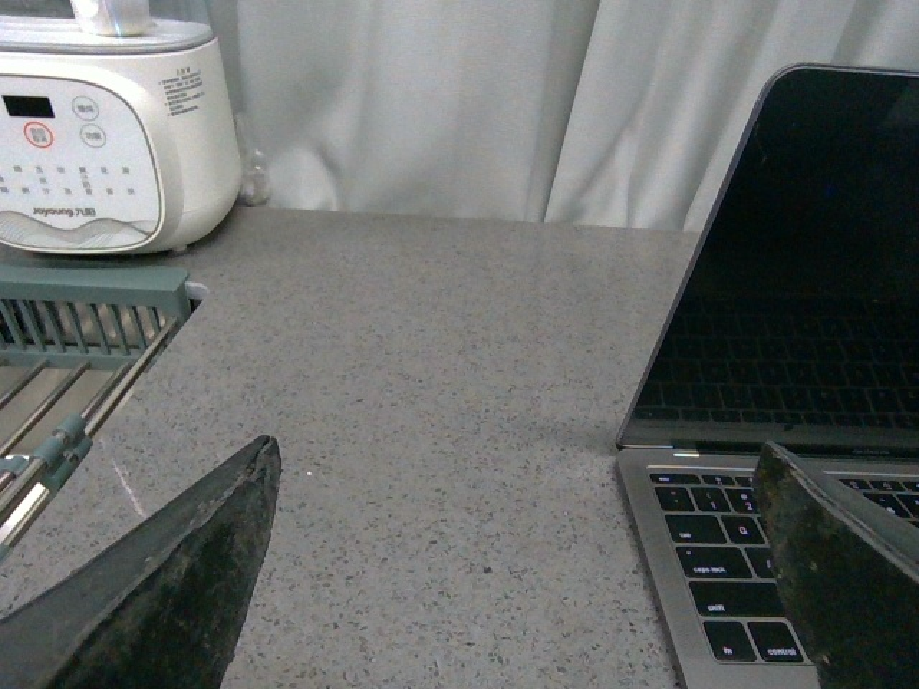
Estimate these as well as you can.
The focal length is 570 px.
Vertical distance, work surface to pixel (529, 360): 0.000 m
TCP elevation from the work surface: 0.161 m
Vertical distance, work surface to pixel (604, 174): 0.056 m
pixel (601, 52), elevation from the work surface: 0.177 m
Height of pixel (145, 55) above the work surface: 0.168 m
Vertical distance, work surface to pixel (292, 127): 0.084 m
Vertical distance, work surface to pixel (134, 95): 0.143 m
